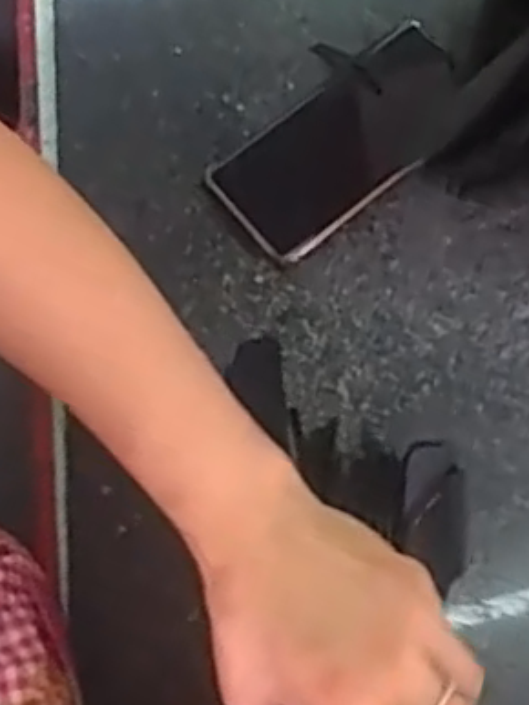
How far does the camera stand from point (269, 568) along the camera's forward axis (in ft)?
1.342

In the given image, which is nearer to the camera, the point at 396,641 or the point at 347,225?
the point at 396,641

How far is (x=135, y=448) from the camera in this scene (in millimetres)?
417

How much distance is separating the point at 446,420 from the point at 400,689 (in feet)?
0.623

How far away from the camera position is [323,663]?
394 millimetres

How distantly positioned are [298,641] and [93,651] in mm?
169

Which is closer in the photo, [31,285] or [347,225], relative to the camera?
[31,285]

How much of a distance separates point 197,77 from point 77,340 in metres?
0.268

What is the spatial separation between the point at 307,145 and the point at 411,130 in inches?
2.41

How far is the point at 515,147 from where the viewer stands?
39.7cm

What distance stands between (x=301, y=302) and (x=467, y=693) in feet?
0.757

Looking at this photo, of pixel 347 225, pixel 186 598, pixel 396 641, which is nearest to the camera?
pixel 396 641

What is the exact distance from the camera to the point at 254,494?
0.417m

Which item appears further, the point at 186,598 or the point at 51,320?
the point at 186,598

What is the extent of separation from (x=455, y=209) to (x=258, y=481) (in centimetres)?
24.4

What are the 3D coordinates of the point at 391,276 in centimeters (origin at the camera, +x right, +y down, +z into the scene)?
(7.0, -4.2, 57.5)

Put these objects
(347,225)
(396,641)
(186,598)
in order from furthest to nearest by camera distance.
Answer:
(347,225) > (186,598) > (396,641)

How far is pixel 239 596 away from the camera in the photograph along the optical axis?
1.345ft

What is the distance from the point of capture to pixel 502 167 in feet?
1.324

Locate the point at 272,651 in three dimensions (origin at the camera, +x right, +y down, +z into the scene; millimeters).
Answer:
(4, 107, 404)

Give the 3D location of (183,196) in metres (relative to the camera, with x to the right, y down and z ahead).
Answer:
(-0.047, -0.090, 0.601)

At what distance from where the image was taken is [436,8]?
0.611 metres

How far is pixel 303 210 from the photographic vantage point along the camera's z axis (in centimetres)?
57.9
